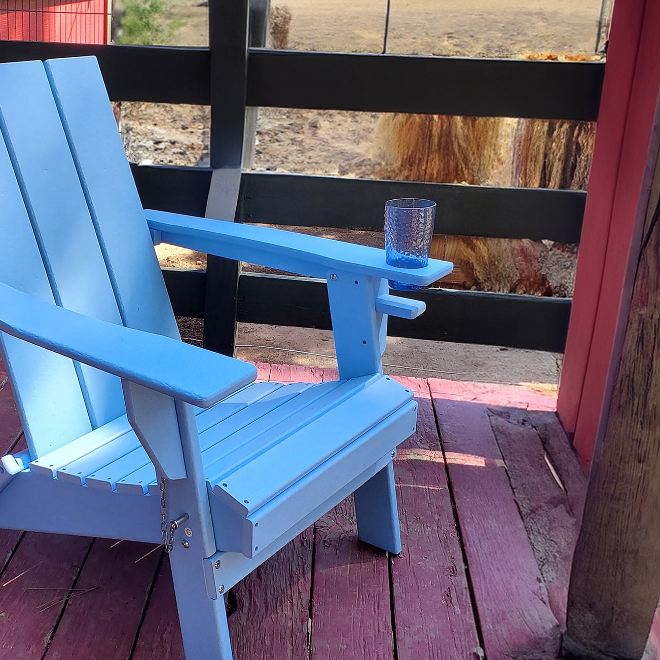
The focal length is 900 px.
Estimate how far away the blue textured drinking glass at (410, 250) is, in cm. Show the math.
Edge pixels: (410, 198), (410, 291)
Real size ≈ 16.2 cm
Apparent size = 291 - 198 = 93 px
Depth = focal length · real size / apparent size = 900 · 16.2 / 93 = 156.8 cm
